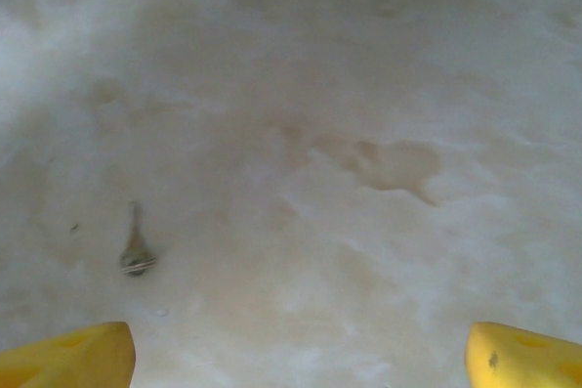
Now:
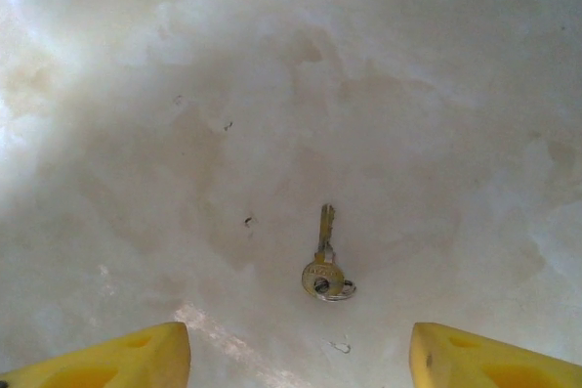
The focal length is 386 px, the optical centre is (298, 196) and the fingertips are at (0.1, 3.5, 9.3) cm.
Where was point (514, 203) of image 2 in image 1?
[266, 173]
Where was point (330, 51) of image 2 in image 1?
[120, 93]
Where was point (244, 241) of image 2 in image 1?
[72, 245]
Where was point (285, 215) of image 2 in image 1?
[102, 218]
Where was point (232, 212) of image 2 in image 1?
[61, 225]
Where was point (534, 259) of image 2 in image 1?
[287, 211]
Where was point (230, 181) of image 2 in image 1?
[57, 202]
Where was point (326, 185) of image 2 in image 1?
[130, 189]
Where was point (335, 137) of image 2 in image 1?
[132, 153]
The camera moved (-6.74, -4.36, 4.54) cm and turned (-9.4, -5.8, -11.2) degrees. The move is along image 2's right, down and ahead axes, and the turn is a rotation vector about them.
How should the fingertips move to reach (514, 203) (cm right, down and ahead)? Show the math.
Same point in image 1: (266, 173)
Lens distortion: small
Corrected for the turn = (266, 173) rotated by (9.4, 5.8, 11.2) degrees = (316, 107)
Disparity in x = 316 − 514 = -198 px
Pixels from centre = 316 − 298 = 18 px
Depth = (focal length × move right − pixels from centre × move ahead) / disparity = (386 × (-6.74) − 18 × 4.54) / (-198) = (-2601.64 − 81.72) / (-198) = -2683.36 / (-198) = 13.6 cm
Right of the camera = (x − centre x) × depth / focal length = (514 − 298) × 13.6 / 386 = 7.6 cm
Down from the camera = (y − centre y) × depth / focal length = (203 − 196) × 13.6 / 386 = 0.2 cm
Offset = (right, down, depth) − fingertips = (7.6, 0.2, 13.6) − (0.1, 3.5, 9.3) = (7.5, -3.3, 4.3) cm
Between the fingers? no
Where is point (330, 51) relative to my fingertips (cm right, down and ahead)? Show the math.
Same point in image 1: (120, 93)
Lens distortion: small
Corrected for the turn = (120, 93) rotated by (9.4, 5.8, 11.2) degrees = (185, -3)
Disparity in x = 185 − 330 = -145 px
Pixels from centre = 185 − 298 = -113 px
Depth = (focal length × move right − pixels from centre × move ahead) / disparity = (386 × (-6.74) − (-113) × 4.54) / (-145) = (-2601.64 − (-513.02)) / (-145) = -2088.62 / (-145) = 14.4 cm
Right of the camera = (x − centre x) × depth / focal length = (330 − 298) × 14.4 / 386 = 1.2 cm
Down from the camera = (y − centre y) × depth / focal length = (51 − 196) × 14.4 / 386 = -5.4 cm
Offset = (right, down, depth) − fingertips = (1.2, -5.4, 14.4) − (0.1, 3.5, 9.3) = (1.1, -8.9, 5.1) cm
Between the fingers? no
